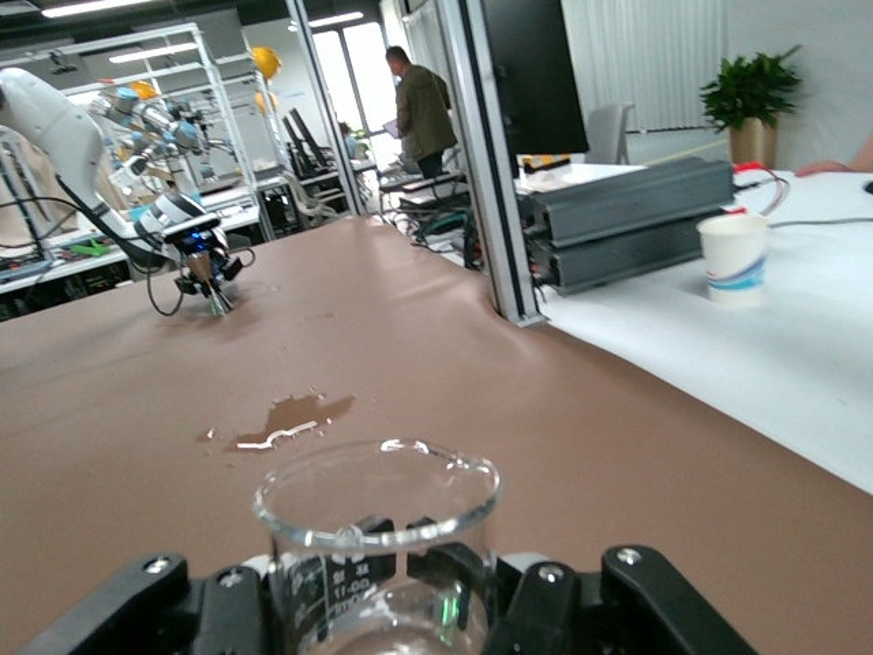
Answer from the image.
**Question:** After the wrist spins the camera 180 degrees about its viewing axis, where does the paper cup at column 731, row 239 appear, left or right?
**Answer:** left

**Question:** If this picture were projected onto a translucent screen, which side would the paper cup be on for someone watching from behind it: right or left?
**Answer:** left

